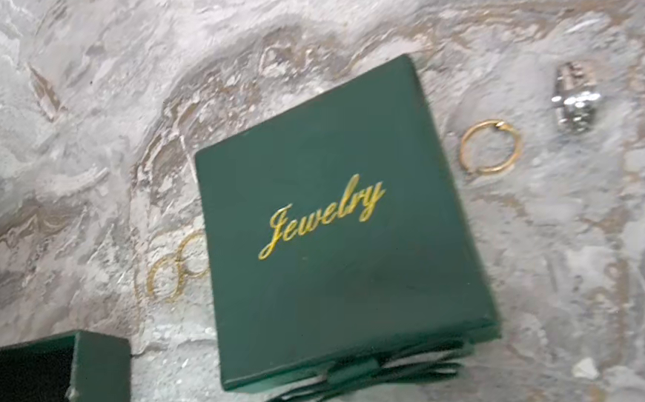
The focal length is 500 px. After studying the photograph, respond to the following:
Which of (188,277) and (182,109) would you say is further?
(182,109)

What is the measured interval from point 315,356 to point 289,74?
130mm

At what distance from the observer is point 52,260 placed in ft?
0.819

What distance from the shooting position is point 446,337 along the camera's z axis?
0.461 feet

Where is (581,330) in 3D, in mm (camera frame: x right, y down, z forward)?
(78, 38, 160)

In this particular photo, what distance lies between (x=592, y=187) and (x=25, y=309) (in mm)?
262

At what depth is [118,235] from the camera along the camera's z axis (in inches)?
9.39

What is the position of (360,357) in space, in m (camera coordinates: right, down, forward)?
(0.010, 0.044, 0.147)

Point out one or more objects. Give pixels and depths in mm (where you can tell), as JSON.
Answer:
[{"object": "rings", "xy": [491, 146]}, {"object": "closed box", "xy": [340, 229], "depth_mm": 160}]

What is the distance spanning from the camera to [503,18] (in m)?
0.205

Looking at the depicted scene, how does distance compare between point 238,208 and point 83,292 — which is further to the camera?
point 83,292

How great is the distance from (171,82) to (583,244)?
19.9cm

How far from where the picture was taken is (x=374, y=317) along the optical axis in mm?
147

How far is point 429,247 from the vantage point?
0.149 metres

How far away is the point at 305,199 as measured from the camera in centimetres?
16.8

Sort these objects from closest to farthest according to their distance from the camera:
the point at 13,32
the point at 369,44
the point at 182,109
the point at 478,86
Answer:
the point at 478,86, the point at 369,44, the point at 182,109, the point at 13,32

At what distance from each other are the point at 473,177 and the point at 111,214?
17.2 centimetres

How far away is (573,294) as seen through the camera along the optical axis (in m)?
0.164
